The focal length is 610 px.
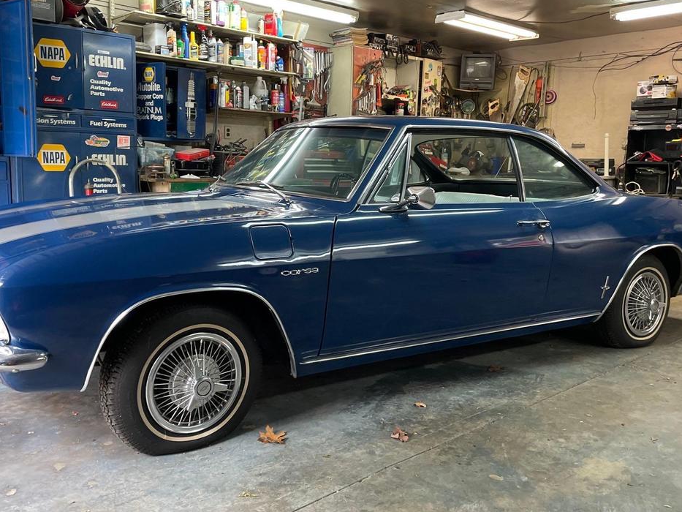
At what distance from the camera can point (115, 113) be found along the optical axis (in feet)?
20.6

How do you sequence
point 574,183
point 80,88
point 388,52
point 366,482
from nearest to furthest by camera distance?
point 366,482
point 574,183
point 80,88
point 388,52

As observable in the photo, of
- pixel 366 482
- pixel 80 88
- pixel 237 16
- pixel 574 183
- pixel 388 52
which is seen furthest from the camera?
pixel 388 52

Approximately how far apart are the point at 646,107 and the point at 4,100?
8.28 m

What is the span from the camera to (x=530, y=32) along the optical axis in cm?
936

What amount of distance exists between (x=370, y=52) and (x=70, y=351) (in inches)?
308

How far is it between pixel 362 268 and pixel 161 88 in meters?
4.91

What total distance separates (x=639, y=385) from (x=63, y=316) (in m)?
3.38

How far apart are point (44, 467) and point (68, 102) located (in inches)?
173

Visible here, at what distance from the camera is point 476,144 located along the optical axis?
12.6 feet

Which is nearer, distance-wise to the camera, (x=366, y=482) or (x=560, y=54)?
(x=366, y=482)

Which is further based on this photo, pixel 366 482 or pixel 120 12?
pixel 120 12

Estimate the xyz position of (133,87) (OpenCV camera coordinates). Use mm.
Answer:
(-2209, -1793, 6383)

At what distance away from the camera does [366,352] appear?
3121mm

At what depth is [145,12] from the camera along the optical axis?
681 cm

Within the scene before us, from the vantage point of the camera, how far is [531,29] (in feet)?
31.3

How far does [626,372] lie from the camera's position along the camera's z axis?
4097mm

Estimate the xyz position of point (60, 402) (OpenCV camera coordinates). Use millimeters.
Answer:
(-1524, 795, 3283)

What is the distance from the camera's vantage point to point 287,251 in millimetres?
2770

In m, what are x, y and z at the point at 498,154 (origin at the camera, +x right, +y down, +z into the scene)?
(1.02, -0.66, 3.93)

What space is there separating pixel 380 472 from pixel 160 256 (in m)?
1.33

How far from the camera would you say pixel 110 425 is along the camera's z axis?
263 cm

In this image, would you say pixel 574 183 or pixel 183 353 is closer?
pixel 183 353
